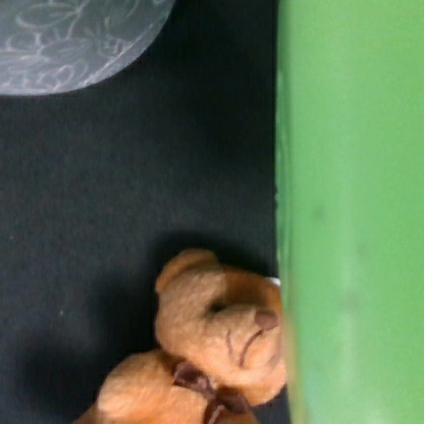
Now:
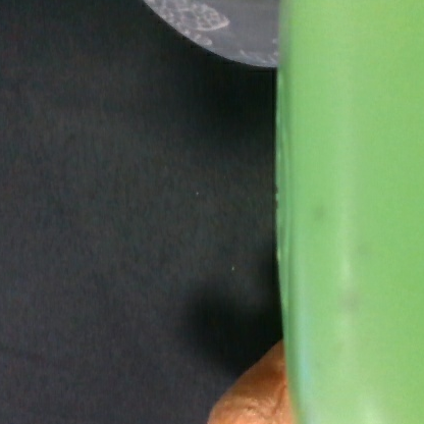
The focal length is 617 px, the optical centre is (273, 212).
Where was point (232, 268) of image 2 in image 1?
[60, 313]
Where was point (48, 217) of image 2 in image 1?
out of view
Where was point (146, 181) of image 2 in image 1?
out of view
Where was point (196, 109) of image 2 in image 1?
out of view
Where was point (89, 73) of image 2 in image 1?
out of view
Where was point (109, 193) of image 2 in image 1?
out of view
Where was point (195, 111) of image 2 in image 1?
out of view
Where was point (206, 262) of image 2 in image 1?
[31, 310]
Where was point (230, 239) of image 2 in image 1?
[54, 281]
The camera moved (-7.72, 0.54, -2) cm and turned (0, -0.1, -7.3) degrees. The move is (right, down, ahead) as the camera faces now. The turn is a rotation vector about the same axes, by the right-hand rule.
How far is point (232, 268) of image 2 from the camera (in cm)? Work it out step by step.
Match in image 1: (60, 313)
Lens distortion: small
Corrected for the turn = (60, 313) rotated by (0, 0.1, 7.3) degrees = (50, 285)
Parallax in x = 50 − 232 = -182 px
Pixels from centre = 50 − 273 = -223 px
Depth = (focal length × move right − pixels from centre × move ahead) / parallax = (617 × (-7.72) − (-223) × (-2)) / (-182) = (-4763.24 − 446) / (-182) = -5209.24 / (-182) = 28.6 cm
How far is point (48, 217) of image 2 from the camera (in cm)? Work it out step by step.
Match in image 1: out of view, so can't triangulate
Depth ≈ 29.1 cm
